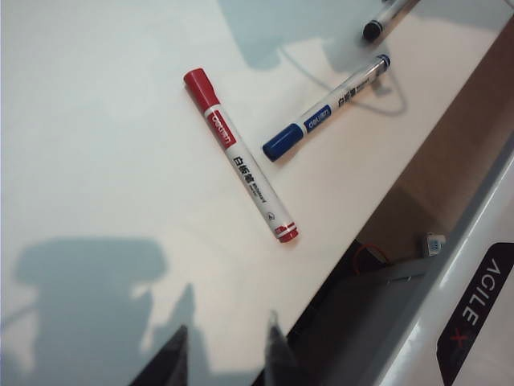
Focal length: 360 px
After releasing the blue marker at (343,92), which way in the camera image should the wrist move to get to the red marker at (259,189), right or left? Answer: Left.
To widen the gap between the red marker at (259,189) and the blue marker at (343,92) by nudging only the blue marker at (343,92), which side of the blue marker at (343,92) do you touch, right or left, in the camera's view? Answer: Left.
